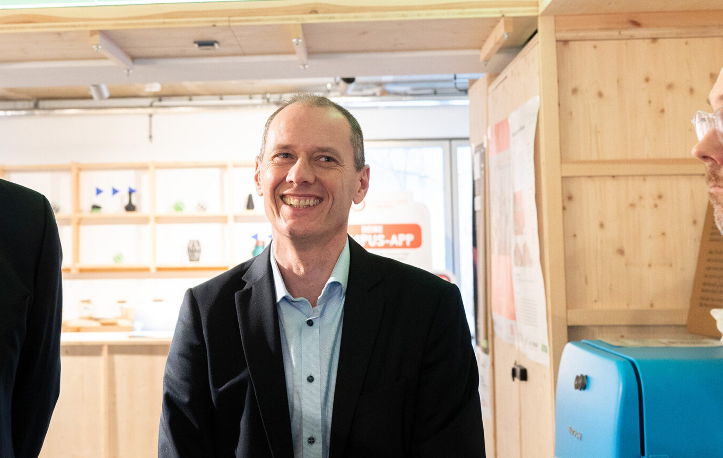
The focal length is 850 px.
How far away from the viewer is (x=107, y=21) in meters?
3.36

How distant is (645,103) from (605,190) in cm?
37

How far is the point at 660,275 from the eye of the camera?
11.0ft

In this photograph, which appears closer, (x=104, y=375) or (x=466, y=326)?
(x=466, y=326)

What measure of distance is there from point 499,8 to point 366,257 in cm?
175

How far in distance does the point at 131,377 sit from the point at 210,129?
4.40m

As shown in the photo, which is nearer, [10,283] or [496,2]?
[10,283]

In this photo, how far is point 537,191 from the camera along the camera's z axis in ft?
11.4

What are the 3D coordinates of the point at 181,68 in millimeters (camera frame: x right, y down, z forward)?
(-890, -793, 4071)

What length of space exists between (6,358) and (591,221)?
2.36 meters

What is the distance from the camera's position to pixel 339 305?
1944 millimetres

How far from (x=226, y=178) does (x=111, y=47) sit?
6.70 meters

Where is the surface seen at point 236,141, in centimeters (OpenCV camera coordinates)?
(-156, -110, 1046)

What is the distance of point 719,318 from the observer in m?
2.38

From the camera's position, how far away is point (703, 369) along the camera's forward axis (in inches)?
101

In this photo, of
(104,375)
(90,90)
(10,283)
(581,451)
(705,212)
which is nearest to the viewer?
(10,283)

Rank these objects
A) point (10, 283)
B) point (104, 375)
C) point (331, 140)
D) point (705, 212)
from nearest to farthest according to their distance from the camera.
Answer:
point (10, 283)
point (331, 140)
point (705, 212)
point (104, 375)

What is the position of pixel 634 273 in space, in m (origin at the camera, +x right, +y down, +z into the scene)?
(1.00, 0.16, 3.35)

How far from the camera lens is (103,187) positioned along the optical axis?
10.4m

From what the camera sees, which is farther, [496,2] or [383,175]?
[383,175]

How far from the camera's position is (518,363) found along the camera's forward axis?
153 inches

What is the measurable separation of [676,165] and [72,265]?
8.21 m

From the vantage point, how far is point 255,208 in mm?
10196
